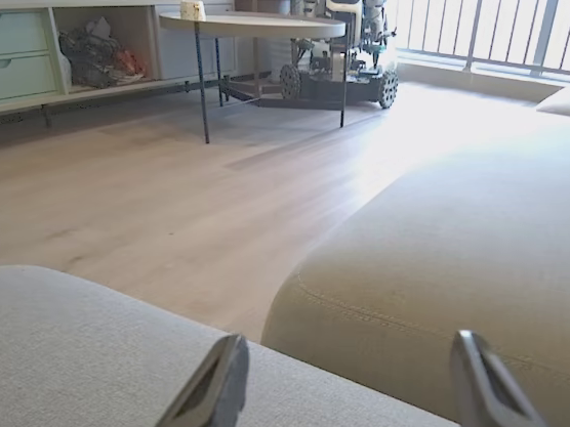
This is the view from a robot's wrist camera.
Q1. From the camera, how far is point (290, 130)?
A) 2.24 m
B) 4.76 m
A1. A)

Q2. From the camera, how far is point (499, 14)?
A) 5.80 m
B) 2.95 m
A2. B)

Q3. From the camera, how far is point (145, 112)?
A) 10.28 m
B) 2.48 m
C) 6.40 m
D) 3.98 m
A3. B)

Q4. From the camera, how far is point (155, 372)?
A) 0.38 m
B) 0.19 m
A4. A)

Q5. From the camera, how far is point (249, 135)?
A) 1.06 m
B) 4.44 m
C) 0.52 m
D) 2.17 m
A5. D)

